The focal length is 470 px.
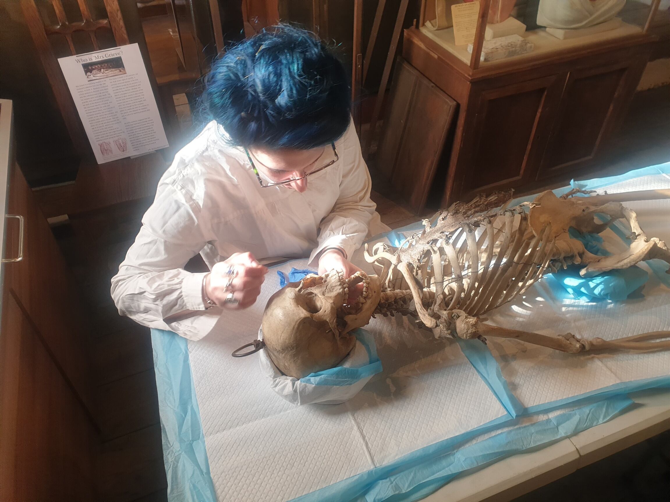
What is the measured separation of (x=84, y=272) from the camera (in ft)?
6.74

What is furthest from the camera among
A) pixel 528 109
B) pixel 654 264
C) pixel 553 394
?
pixel 528 109

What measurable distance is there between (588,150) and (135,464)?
2491 mm

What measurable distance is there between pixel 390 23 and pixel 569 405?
7.10 ft

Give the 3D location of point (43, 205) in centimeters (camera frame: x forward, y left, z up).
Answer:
(199, 123, 19)

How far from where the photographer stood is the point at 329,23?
2.42 meters

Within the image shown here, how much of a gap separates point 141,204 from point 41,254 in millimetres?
388

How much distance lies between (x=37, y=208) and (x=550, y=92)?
211cm

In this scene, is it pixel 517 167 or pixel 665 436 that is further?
pixel 517 167

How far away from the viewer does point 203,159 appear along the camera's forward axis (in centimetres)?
114

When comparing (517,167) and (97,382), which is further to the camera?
(517,167)

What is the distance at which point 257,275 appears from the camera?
1.01 metres

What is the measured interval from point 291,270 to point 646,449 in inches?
49.8

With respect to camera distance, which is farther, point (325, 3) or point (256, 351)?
point (325, 3)

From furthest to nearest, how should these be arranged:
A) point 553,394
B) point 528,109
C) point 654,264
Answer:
point 528,109, point 654,264, point 553,394

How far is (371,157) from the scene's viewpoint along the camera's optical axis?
271 cm

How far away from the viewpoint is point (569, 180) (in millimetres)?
2527

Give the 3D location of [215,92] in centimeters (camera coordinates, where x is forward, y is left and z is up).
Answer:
(92, 23, 31)

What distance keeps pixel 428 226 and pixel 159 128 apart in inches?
45.7

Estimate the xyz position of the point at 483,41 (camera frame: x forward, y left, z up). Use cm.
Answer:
(183, -58, 81)

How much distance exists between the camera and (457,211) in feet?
3.99

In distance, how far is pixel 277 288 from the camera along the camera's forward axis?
136 centimetres

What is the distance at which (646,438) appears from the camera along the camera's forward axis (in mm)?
1245
